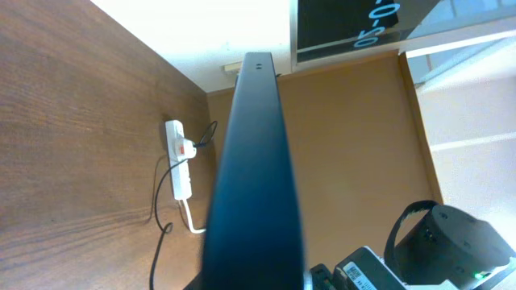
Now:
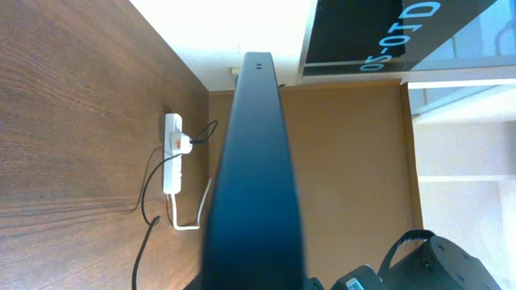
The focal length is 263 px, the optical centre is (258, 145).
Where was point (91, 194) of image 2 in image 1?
[102, 211]
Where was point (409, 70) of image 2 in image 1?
[406, 38]
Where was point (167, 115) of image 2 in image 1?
[166, 123]
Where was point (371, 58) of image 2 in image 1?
[363, 33]
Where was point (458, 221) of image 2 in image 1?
[479, 185]
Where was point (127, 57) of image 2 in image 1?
[117, 72]
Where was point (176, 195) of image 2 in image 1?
[188, 200]
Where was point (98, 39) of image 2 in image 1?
[84, 59]
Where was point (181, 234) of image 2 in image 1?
[199, 236]
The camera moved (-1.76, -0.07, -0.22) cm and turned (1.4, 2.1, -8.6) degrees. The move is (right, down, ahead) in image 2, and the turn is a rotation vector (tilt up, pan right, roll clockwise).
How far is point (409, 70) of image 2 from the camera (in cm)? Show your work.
Match in image 1: (406, 38)
Lens distortion: small
Corrected for the turn = (406, 38) rotated by (-1.4, -2.1, 8.6) degrees = (406, 69)
Shift in x = 406 - 409 = -3 px, too small to triangulate
Estimated depth ≈ 105.0 cm
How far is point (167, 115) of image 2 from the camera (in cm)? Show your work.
Match in image 1: (166, 123)
Lens distortion: small
Corrected for the turn = (166, 123) rotated by (-1.4, -2.1, 8.6) degrees = (159, 115)
Shift in x = 159 - 167 = -8 px, too small to triangulate
Estimated depth ≈ 68.0 cm
